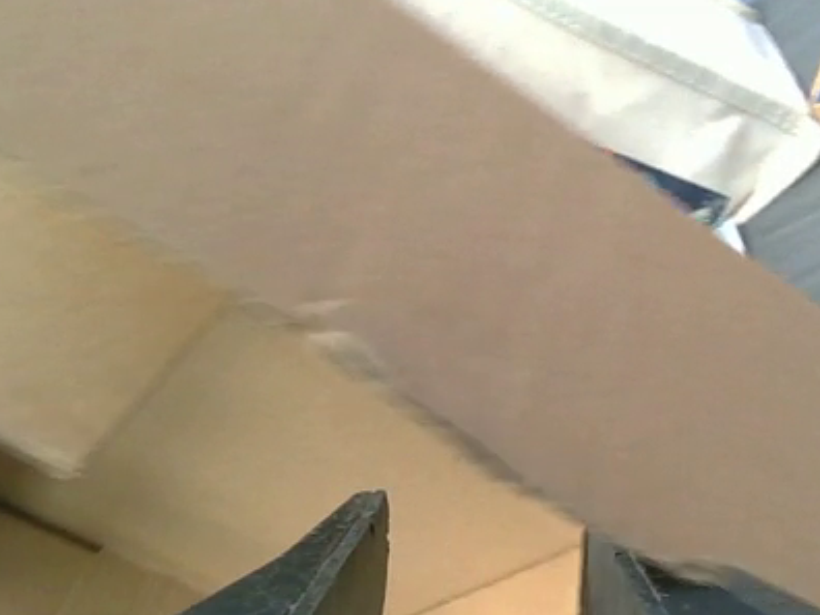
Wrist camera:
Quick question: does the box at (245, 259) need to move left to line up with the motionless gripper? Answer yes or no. No
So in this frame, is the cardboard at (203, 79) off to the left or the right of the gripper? Left
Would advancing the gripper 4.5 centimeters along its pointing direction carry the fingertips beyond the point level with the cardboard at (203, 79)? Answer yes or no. Yes
